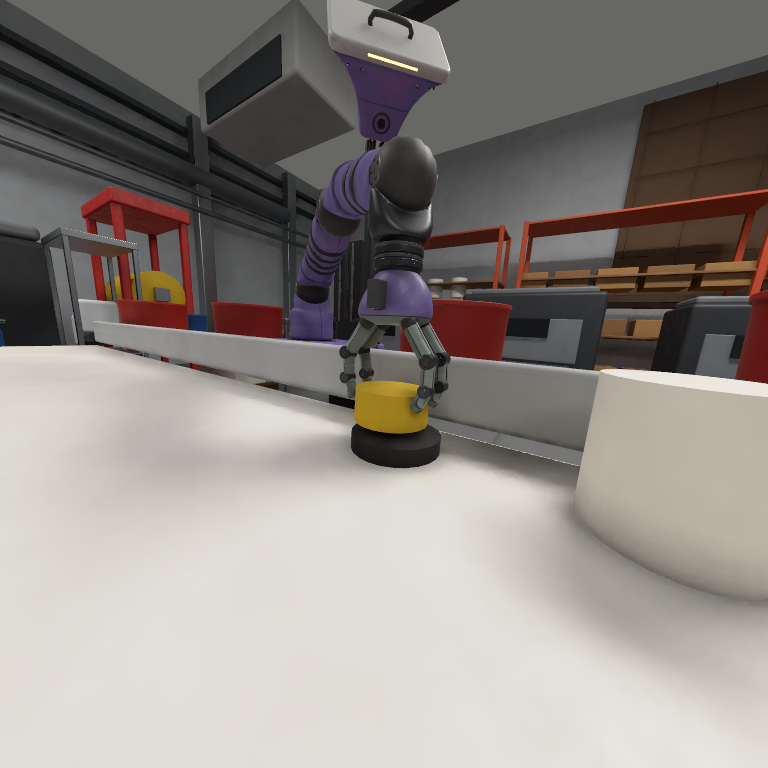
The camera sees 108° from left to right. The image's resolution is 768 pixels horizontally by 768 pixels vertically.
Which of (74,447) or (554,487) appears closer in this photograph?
(554,487)

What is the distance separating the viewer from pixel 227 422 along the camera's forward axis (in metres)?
0.434

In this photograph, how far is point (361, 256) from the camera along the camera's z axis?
3.356ft

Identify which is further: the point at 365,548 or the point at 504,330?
the point at 504,330

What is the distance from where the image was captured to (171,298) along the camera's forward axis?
9.164 feet

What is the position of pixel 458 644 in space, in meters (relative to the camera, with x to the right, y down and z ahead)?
(0.038, 0.133, 0.142)

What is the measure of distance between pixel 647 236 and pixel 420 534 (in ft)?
21.333

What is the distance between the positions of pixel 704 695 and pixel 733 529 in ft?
0.314

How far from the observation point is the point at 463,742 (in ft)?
0.354

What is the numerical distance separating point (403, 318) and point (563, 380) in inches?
8.21

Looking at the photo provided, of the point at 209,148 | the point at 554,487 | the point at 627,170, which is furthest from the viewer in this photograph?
the point at 209,148

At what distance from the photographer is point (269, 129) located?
13.534ft

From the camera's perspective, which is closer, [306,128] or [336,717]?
[336,717]

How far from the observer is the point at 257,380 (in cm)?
344.4

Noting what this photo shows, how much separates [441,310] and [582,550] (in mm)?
454

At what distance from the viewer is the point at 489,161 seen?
221.94 inches

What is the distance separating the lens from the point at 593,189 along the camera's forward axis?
4.841 metres

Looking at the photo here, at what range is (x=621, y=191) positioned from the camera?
4.654m

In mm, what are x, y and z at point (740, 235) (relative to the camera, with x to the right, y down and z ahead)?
(4685, -1952, 3650)

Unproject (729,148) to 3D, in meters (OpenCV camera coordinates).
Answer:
(4.879, -3.326, 3.922)

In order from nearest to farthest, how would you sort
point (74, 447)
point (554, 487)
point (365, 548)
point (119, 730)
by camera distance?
point (119, 730) → point (365, 548) → point (554, 487) → point (74, 447)

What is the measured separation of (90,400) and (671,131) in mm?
7219

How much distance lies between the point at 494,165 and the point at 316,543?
7.400 m
